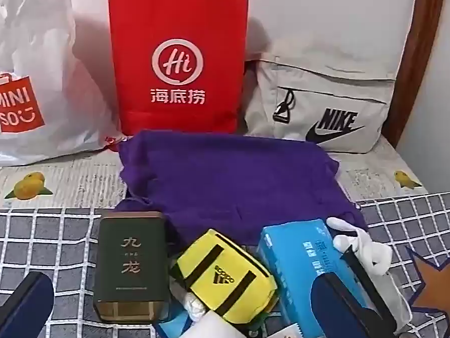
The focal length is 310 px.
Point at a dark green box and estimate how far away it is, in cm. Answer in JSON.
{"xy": [131, 282], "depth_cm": 30.1}
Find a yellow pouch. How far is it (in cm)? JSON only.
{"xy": [217, 269], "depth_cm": 32.7}
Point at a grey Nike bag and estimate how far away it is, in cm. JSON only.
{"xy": [309, 92], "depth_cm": 51.8}
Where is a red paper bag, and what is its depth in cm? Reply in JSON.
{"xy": [178, 42], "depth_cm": 46.7}
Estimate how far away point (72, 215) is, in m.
0.42
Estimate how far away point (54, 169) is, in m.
0.52
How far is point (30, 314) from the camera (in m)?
0.09
